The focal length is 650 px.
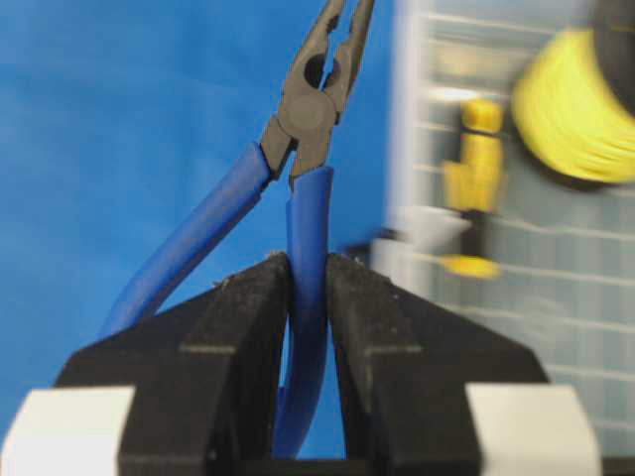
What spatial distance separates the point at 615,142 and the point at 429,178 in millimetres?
89

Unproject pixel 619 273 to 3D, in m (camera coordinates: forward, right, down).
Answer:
(0.332, 0.158, 0.013)

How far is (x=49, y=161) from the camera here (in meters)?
0.339

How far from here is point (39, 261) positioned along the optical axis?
1.077ft

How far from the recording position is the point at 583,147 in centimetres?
31.8

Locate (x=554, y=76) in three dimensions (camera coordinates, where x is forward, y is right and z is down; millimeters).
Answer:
(315, 118, -83)

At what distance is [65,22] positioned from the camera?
0.353 metres

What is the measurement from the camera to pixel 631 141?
298 millimetres

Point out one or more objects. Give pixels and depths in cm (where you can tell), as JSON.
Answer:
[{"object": "toolbox", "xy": [516, 239], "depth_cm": 33.1}, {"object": "nipper", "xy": [303, 149]}]

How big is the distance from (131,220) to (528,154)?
21.2cm

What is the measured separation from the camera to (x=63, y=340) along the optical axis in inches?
12.58

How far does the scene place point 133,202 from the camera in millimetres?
337

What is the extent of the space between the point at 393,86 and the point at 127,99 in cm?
14.4

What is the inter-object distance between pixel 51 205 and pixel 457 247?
210 millimetres

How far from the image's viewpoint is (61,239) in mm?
331
